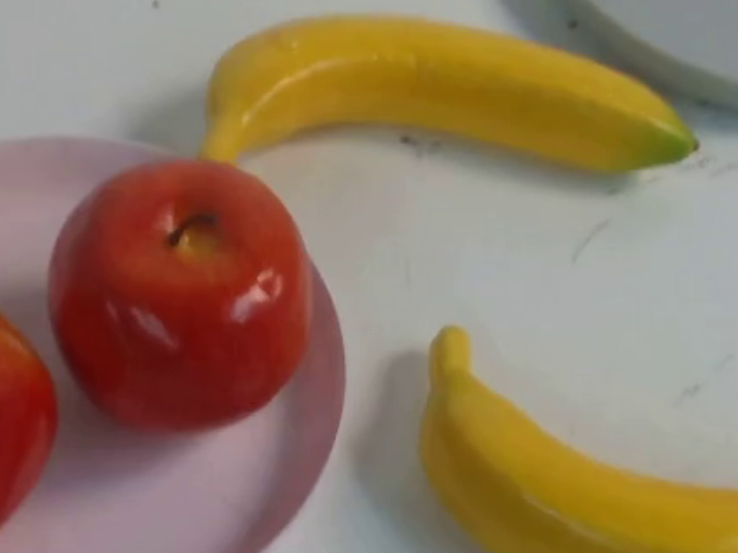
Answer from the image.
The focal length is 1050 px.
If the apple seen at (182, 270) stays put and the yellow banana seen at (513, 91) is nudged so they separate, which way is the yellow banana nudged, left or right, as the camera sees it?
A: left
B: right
B: right
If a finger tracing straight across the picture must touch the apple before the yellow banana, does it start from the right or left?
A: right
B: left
B: left
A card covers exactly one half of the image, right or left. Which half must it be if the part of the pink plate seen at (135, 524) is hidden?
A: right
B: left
B: left
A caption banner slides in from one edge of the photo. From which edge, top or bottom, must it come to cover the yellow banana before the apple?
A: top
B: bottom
A: top
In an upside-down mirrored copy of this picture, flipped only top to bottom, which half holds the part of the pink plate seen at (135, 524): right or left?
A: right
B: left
B: left
